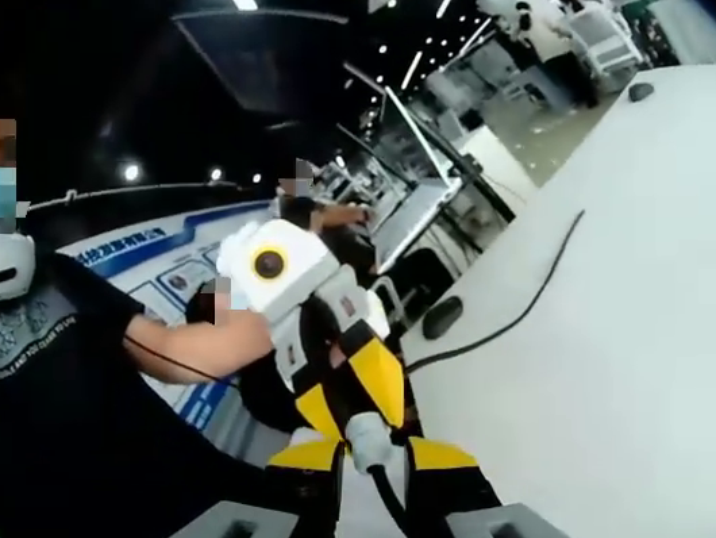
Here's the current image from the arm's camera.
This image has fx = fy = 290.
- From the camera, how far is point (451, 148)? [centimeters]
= 64.2
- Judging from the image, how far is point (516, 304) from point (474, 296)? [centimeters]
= 11.7
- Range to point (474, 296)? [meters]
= 0.499
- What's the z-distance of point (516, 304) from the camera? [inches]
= 15.1
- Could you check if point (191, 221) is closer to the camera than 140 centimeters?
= no
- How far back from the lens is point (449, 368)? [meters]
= 0.416
